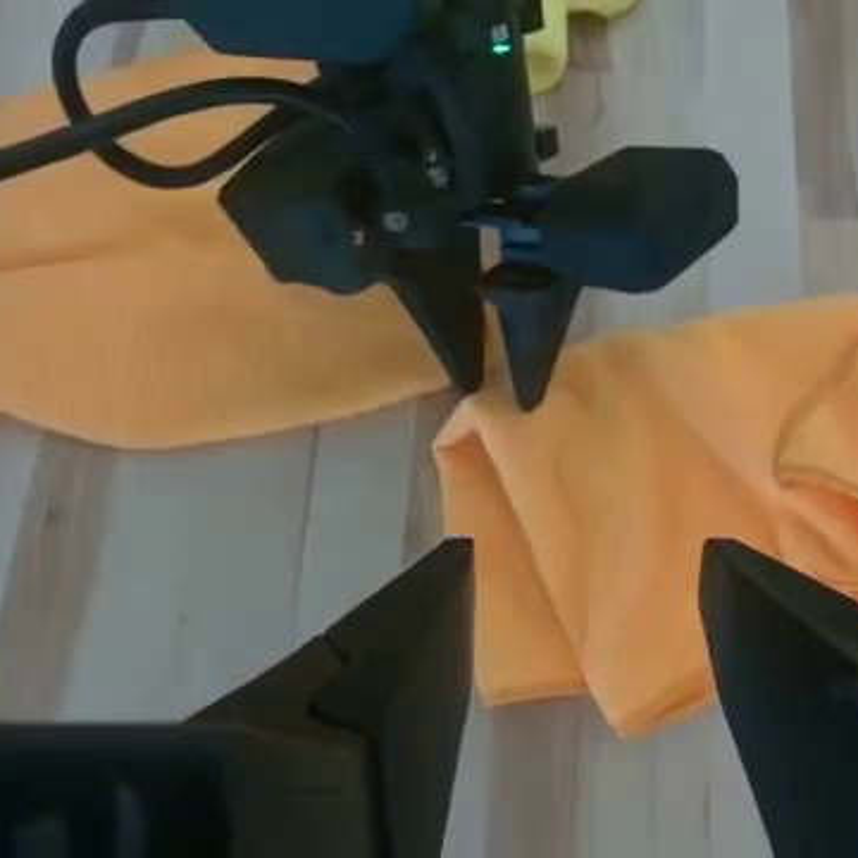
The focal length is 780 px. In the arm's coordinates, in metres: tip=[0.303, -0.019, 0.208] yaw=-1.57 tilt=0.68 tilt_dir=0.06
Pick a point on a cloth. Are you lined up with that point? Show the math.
Cloth: pixel (728, 427)
Going straight down, the gripper lands at: (564, 644)
Error right in the image ≈ 0.071 m
Error up in the image ≈ 0.089 m
Image right, in the arm's axes = (cos(yaw), sin(yaw)) = (cos(-1.57), sin(-1.57)) = (0.001, -1.000)
Image up, in the arm's axes = (-sin(yaw), cos(yaw)) = (1.000, 0.001)
Move = error right × image right + error up × image up = 0.071 × (0.001, -1.000) + 0.089 × (1.000, 0.001) = (0.089, -0.071) m
Target = tip + move = (0.303, -0.019) + (0.089, -0.071) = (0.392, -0.090) m
Distance to move = √(0.089² + (-0.071)²) = 0.114 m
Lined up (within 0.02 m)? 0.114 ≥ 0.02, so no
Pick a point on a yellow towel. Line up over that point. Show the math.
Yellow towel: pixel (60, 299)
Going straight down, the gripper lands at: (564, 644)
Error right in the image ≈ -0.229 m
Error up in the image ≈ 0.151 m
Image right, in the arm's axes = (cos(yaw), sin(yaw)) = (cos(-1.57), sin(-1.57)) = (0.001, -1.000)
Image up, in the arm's axes = (-sin(yaw), cos(yaw)) = (1.000, 0.001)
Move = error right × image right + error up × image up = -0.229 × (0.001, -1.000) + 0.151 × (1.000, 0.001) = (0.151, 0.229) m
Target = tip + move = (0.303, -0.019) + (0.151, 0.229) = (0.454, 0.210) m
Distance to move = √(0.151² + 0.229²) = 0.274 m
Lined up before moving (within 0.02 m)? 0.274 ≥ 0.02, so no
